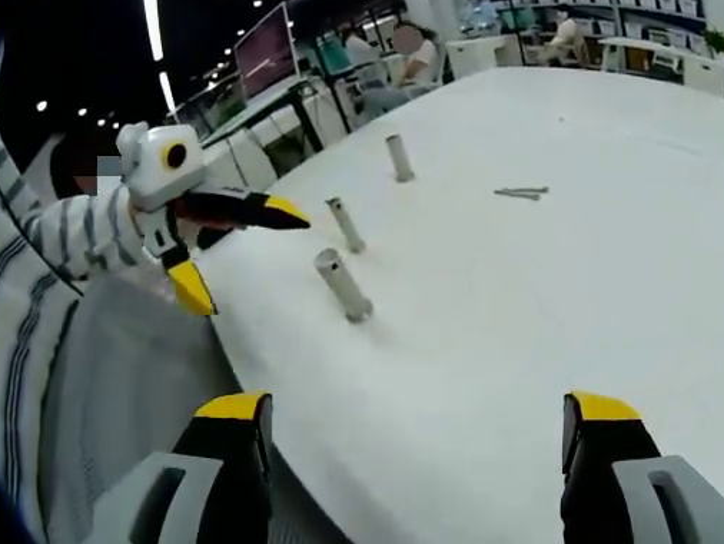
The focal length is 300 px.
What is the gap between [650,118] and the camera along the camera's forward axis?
0.302 meters

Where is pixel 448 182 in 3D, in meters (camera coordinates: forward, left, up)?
(0.359, -0.107, 0.113)

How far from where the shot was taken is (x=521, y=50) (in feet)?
8.363

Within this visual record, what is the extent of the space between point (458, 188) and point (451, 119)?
29.8 centimetres

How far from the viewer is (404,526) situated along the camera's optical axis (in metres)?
0.125

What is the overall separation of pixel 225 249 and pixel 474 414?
18.18 inches

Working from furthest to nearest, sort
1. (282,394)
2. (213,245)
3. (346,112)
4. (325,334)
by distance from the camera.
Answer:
(346,112)
(213,245)
(325,334)
(282,394)

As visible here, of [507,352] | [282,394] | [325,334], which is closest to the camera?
[507,352]

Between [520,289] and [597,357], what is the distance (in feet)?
0.265

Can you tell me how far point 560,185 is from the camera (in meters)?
0.272

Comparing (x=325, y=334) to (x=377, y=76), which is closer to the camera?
(x=325, y=334)

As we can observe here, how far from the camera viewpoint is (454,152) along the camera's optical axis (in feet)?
1.371

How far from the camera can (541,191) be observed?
0.275m

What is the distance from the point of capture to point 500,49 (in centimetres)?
264.5

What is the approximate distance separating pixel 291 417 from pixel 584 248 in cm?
27.3

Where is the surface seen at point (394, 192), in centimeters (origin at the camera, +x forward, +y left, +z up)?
(39.0, -4.1, 10.5)

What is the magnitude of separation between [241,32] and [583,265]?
581.5cm

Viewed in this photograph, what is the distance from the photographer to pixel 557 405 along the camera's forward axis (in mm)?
137

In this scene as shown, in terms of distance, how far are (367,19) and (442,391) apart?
6011 mm

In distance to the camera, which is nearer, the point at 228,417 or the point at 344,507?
the point at 228,417

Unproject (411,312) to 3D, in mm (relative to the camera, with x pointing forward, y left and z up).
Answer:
(237, -39, -32)

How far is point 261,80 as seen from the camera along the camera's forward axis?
2.503 ft

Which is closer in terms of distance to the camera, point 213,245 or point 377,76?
point 213,245
